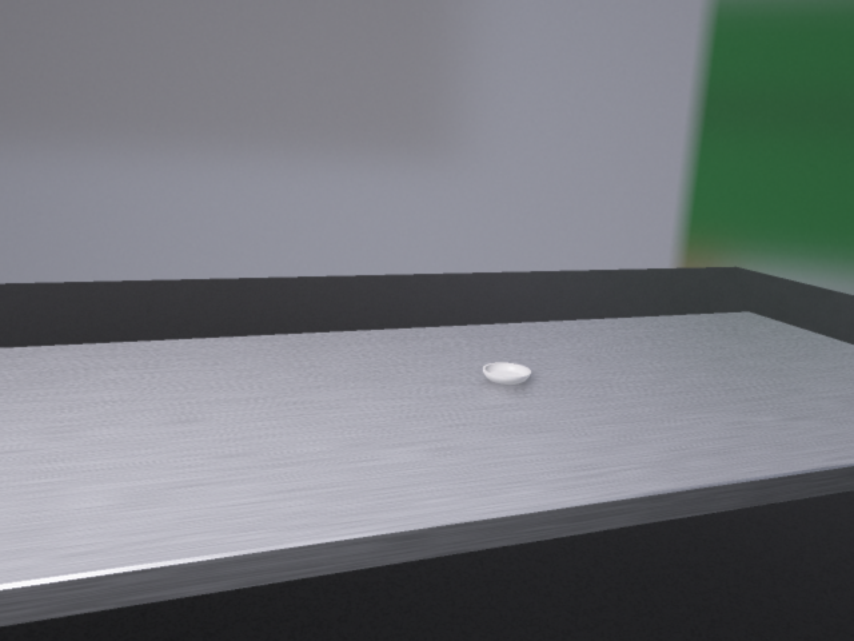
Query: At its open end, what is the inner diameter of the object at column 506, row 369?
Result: 5.3 centimeters.
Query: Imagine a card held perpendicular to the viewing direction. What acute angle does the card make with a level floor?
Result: 76 deg.
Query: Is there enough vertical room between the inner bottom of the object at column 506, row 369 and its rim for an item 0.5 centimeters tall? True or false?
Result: True.
